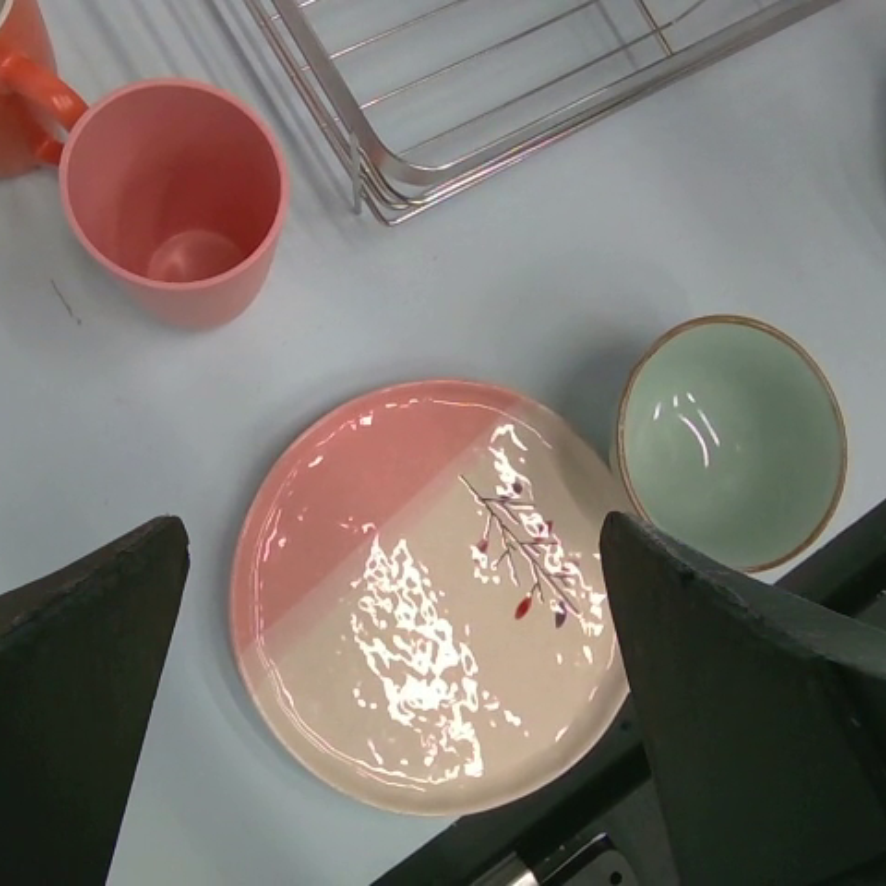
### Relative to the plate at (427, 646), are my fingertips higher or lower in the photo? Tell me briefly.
The fingertips are higher in the photo.

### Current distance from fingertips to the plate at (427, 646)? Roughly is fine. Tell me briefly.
8 in in a straight line.

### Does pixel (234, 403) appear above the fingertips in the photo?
Yes.

